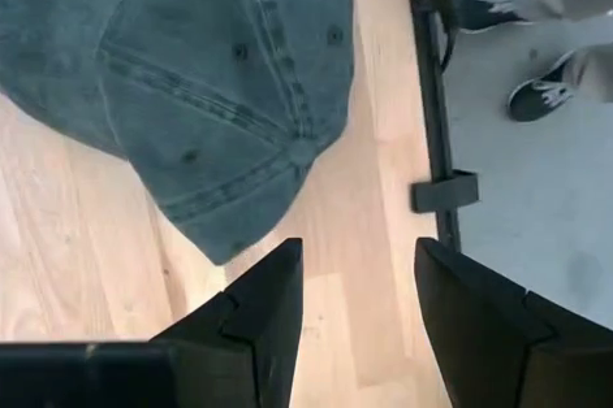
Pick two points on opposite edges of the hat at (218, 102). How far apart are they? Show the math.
True size ≈ 21.9 cm
Edge pixels: (14, 102), (346, 102)
Size in the image = 346 - 14 = 332 px
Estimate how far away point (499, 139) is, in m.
1.240
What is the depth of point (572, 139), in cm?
128.0
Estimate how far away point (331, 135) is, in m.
0.276
